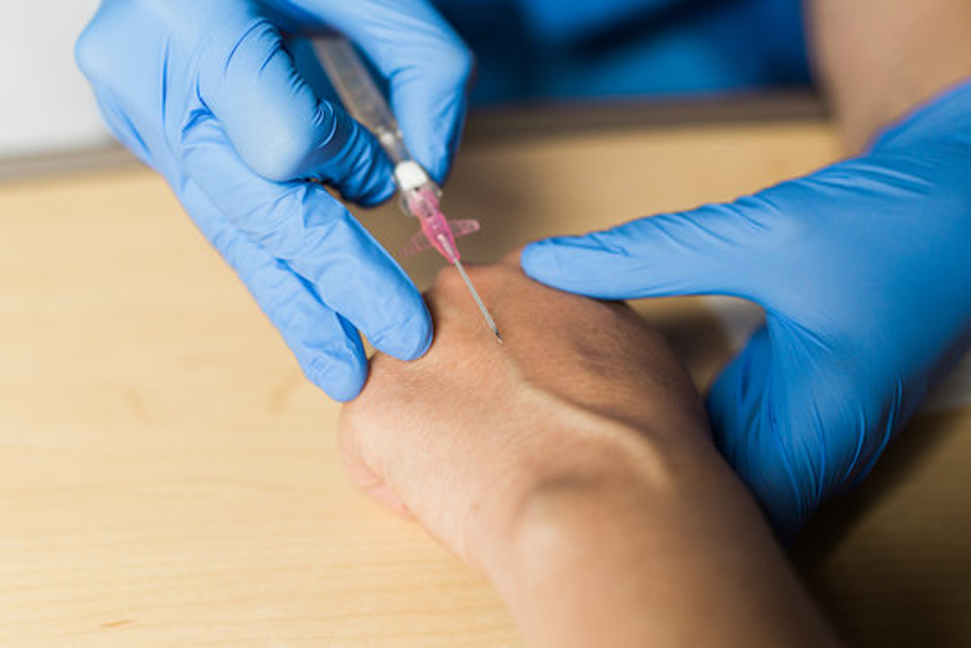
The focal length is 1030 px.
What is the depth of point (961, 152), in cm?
27.5
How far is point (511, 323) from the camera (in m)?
0.260
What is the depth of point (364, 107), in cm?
30.0
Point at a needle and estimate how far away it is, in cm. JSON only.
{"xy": [477, 299], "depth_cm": 26.2}
